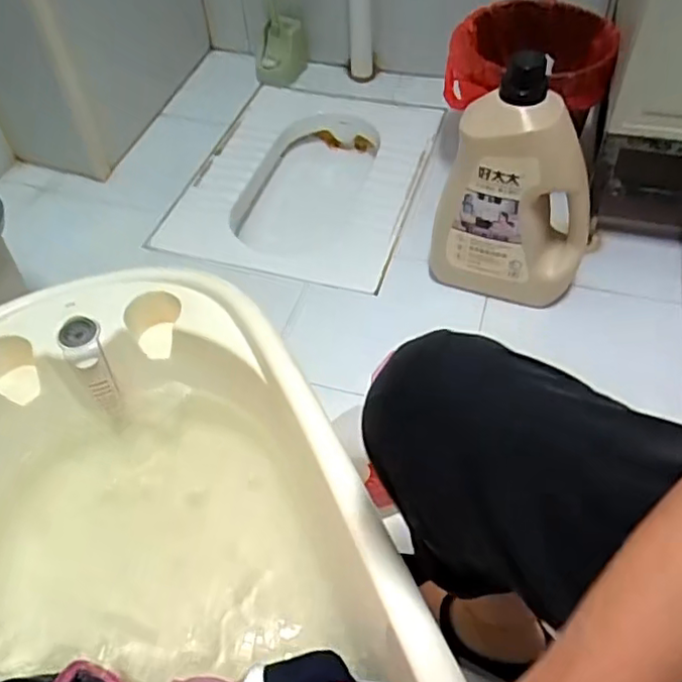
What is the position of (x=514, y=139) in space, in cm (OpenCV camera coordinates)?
(21.4, -24.9, 79.0)

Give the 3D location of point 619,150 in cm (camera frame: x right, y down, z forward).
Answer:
(40.4, -27.6, 92.4)

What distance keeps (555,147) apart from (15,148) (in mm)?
975

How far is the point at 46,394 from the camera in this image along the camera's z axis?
0.752 metres

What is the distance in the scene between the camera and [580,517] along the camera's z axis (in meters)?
0.405

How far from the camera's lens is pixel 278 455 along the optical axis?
0.816 metres

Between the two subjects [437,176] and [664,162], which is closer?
[664,162]

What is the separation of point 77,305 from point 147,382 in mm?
126

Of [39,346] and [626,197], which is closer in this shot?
[39,346]

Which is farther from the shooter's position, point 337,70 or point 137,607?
point 337,70

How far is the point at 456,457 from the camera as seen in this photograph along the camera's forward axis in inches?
16.45

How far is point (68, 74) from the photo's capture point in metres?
1.051

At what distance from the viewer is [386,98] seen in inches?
53.34

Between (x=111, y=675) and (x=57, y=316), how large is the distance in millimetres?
398

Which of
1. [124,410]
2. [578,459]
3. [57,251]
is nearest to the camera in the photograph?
[578,459]

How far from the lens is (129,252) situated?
1349 mm

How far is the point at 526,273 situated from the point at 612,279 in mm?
179

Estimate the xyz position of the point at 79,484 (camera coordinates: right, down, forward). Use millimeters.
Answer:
(-302, 166, 736)

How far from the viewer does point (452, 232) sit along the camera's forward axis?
3.111 feet

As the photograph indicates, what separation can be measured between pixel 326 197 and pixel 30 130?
1.876 feet

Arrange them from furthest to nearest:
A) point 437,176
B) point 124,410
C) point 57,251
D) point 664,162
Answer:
point 57,251
point 437,176
point 664,162
point 124,410

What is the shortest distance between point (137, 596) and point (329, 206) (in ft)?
2.891

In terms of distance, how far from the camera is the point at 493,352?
0.413m
